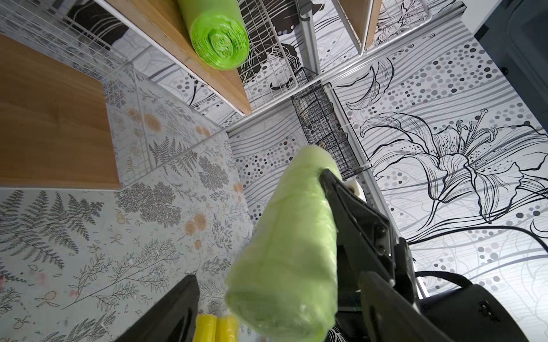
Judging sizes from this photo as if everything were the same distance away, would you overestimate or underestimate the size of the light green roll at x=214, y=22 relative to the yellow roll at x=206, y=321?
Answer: Overestimate
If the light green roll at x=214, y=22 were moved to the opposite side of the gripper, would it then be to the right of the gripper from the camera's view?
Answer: Yes
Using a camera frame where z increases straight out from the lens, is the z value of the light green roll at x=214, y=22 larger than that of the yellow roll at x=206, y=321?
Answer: No
